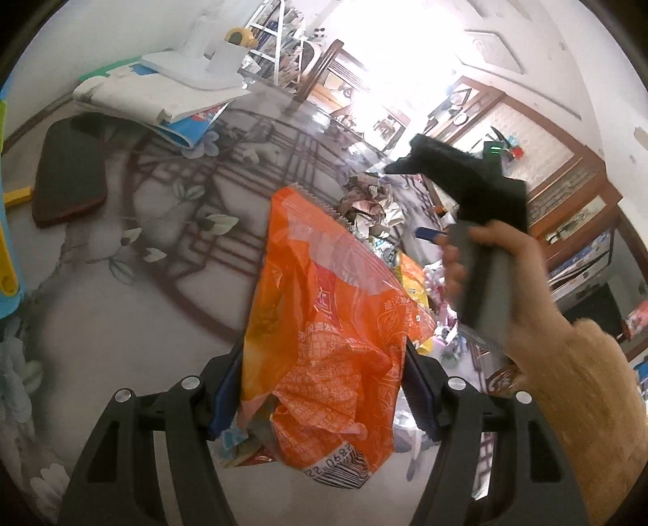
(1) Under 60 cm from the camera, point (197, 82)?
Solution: yes
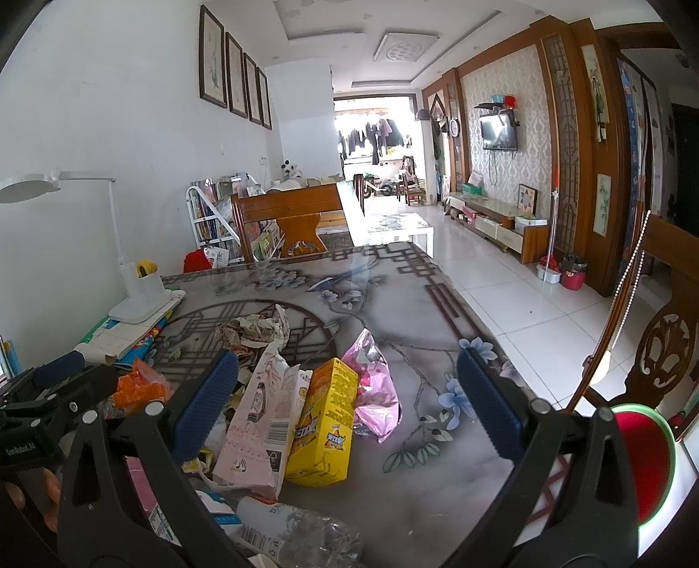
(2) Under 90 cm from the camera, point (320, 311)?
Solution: yes
